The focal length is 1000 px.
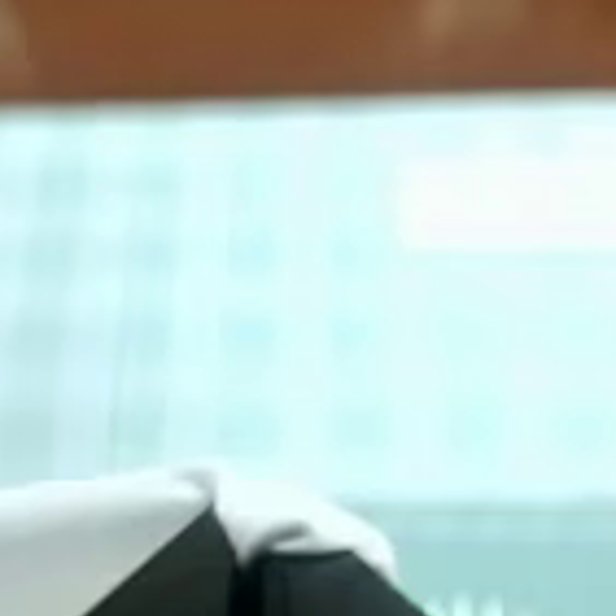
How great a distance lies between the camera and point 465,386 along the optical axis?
71.7cm

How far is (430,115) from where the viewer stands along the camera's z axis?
83.5 cm

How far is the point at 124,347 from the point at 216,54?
0.285 meters

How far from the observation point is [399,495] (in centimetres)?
67.2

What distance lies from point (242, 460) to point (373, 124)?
31.2 centimetres

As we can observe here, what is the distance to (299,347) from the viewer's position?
73.2cm

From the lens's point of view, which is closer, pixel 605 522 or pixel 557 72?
pixel 605 522

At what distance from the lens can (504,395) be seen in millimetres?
713

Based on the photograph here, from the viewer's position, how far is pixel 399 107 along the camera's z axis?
2.754ft

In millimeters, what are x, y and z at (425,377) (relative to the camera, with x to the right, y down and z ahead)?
(84, 50, 720)

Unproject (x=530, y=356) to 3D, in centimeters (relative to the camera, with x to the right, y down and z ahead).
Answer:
(15.9, 3.5, 73.0)

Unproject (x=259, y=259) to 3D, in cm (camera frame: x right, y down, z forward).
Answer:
(-3.7, -3.7, 77.2)

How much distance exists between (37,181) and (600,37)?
0.491m

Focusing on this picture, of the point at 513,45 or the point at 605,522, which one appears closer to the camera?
the point at 605,522

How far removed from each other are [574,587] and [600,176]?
0.330 meters

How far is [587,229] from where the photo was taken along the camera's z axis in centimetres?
78.2

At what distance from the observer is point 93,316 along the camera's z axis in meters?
0.745

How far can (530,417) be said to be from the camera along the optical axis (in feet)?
2.312

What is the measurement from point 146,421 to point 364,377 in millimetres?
158

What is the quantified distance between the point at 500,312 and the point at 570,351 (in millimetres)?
57
